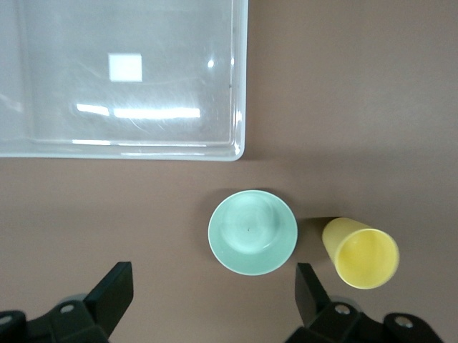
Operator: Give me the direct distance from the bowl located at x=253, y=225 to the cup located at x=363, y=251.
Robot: 6.2 in
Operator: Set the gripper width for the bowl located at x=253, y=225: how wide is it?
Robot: 4.7 in
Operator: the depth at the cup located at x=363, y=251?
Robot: 15.3 in
